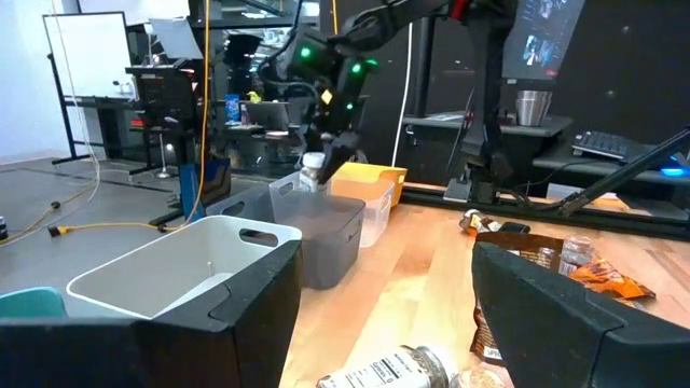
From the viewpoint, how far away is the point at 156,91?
7.352 ft

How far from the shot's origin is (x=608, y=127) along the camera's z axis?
4.838 ft

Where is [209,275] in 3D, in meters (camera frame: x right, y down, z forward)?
(-0.180, 0.101, 0.453)

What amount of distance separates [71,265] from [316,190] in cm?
222.0

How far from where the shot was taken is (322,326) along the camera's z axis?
1.225 ft

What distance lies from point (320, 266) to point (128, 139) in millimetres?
4549

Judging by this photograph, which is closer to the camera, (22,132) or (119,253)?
(119,253)

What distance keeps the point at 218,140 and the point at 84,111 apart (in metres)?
2.556

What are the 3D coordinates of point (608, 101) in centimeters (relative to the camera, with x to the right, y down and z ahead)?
(109.5, -40.4, 145.3)

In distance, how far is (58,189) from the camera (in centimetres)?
343.3

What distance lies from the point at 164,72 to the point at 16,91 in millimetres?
2736

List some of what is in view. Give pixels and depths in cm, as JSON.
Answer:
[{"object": "keyboard", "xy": [609, 146], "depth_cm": 98.1}, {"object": "whiteboard", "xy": [87, 54], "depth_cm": 344.1}]

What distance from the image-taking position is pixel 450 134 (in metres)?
1.120

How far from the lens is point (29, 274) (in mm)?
1972

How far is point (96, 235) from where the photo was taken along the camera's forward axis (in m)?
2.479

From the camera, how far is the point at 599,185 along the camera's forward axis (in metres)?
0.635

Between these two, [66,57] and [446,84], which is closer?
[446,84]

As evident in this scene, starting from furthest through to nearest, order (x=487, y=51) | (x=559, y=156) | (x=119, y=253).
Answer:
(x=119, y=253) → (x=559, y=156) → (x=487, y=51)
